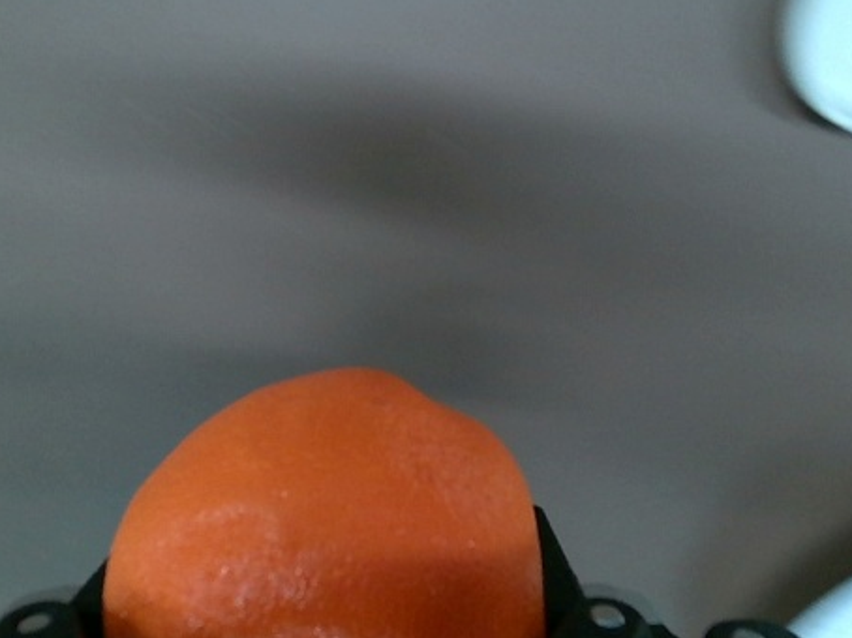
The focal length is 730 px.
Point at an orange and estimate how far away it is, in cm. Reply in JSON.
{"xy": [333, 543], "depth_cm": 10.2}
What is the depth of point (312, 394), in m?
0.127
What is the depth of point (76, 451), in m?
0.287
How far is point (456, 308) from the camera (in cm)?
27.1
